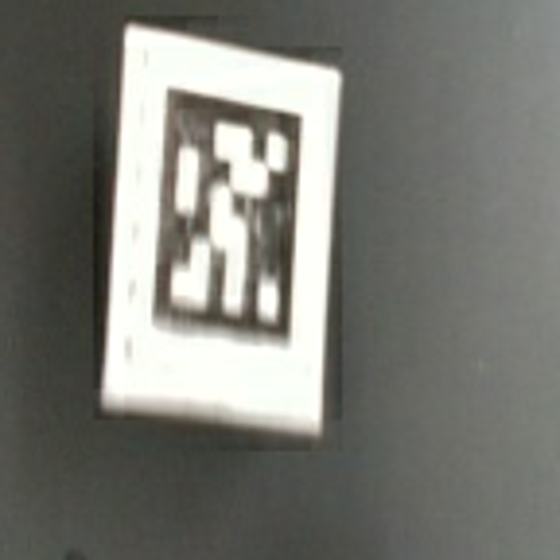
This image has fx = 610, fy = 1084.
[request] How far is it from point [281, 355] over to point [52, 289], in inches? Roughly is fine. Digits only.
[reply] 2
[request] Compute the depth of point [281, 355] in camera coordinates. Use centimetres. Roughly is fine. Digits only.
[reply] 9
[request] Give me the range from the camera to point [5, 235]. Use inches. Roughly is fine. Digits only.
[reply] 5
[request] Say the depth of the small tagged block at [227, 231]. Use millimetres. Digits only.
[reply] 91
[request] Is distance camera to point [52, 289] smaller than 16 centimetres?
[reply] Yes.
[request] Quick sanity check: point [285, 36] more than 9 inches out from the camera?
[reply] No.
